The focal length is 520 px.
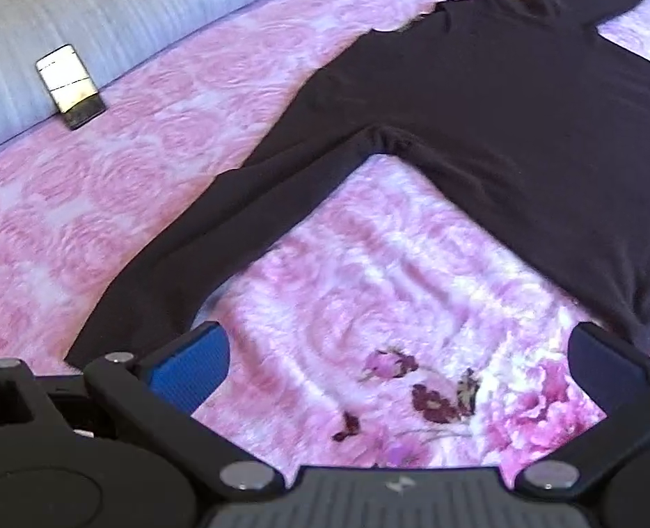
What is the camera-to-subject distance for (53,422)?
3.01 inches

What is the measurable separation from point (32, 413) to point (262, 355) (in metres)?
0.27

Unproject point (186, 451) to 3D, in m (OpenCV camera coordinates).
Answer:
(-0.021, 0.028, 0.073)

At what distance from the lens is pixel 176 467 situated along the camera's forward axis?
7.2cm

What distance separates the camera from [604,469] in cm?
6.0

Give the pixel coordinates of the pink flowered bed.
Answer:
[62,245]

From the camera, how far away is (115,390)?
89 millimetres

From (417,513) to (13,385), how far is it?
78 millimetres

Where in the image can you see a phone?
(70,87)

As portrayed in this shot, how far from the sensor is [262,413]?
0.33 meters

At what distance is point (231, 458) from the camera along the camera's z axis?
7.1 cm

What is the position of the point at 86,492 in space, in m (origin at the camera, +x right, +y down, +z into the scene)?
(-0.033, 0.031, 0.059)

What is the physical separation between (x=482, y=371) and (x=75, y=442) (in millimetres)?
285

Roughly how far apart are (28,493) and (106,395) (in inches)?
1.23

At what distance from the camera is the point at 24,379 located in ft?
0.29

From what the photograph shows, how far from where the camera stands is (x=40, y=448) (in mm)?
67
